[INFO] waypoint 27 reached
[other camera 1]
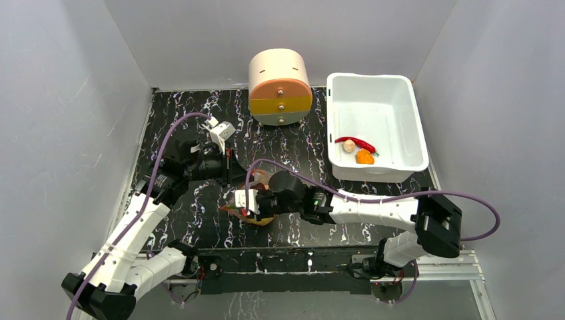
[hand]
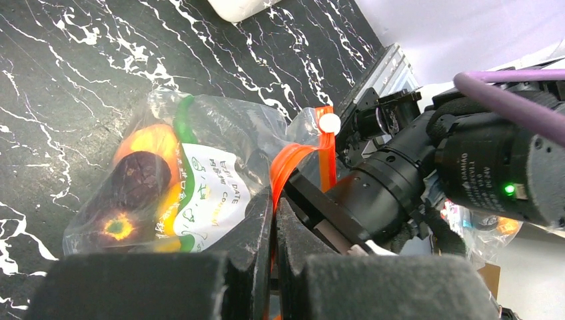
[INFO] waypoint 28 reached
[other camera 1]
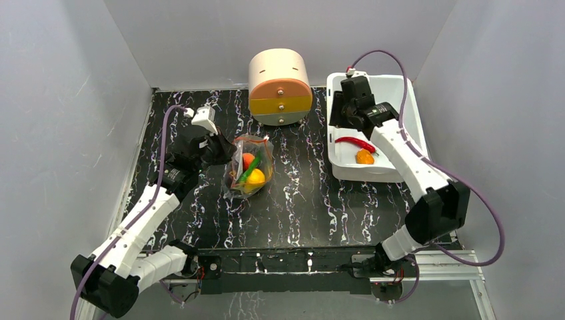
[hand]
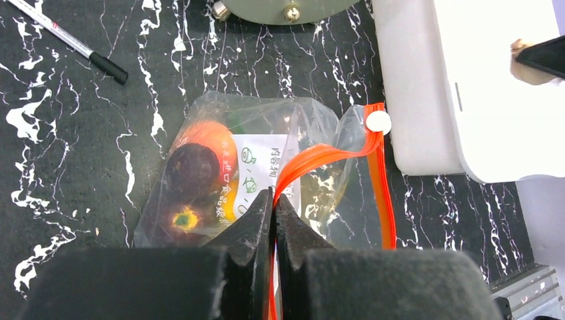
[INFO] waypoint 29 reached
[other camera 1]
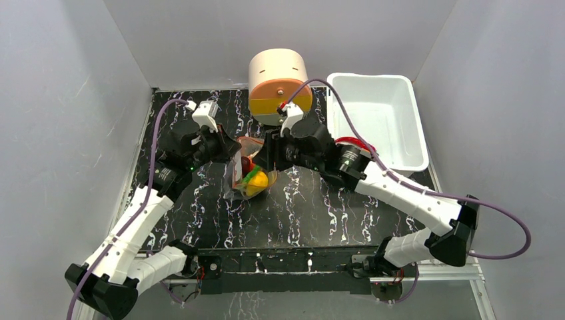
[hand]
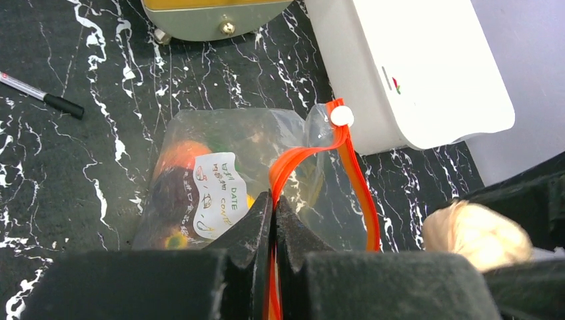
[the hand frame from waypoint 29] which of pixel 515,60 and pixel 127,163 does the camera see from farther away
pixel 515,60
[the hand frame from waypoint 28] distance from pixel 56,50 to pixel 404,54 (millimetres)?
458
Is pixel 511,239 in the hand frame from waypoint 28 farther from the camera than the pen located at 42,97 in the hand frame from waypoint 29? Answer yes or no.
yes
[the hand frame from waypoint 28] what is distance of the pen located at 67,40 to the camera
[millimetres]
307
